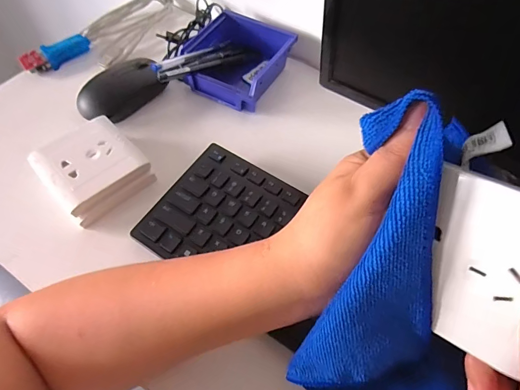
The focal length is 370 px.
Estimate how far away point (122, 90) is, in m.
0.41
